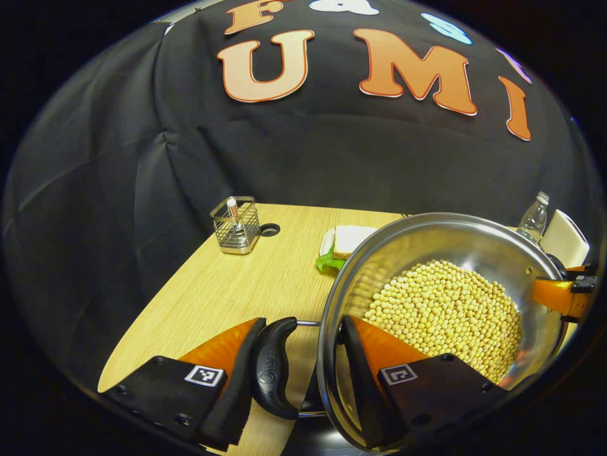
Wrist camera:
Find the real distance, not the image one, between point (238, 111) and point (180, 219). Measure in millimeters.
497 millimeters
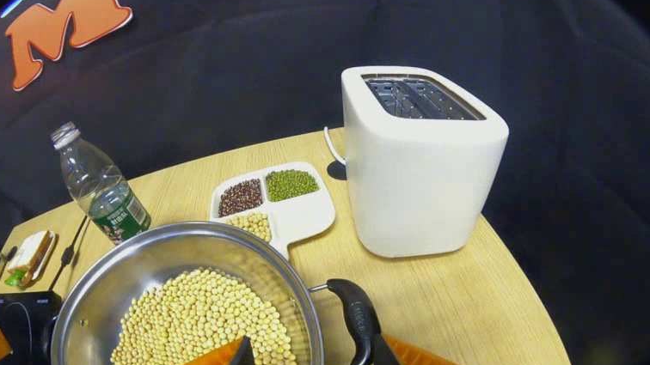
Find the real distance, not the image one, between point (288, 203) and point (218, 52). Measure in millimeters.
386 millimeters
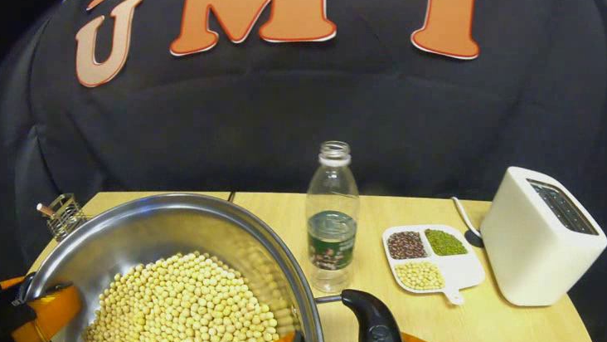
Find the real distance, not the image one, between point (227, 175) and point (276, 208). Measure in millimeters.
183 millimeters
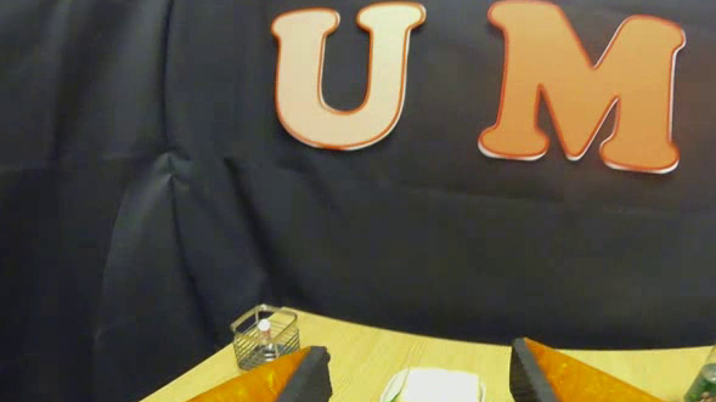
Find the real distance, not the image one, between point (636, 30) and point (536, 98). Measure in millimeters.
219 millimeters
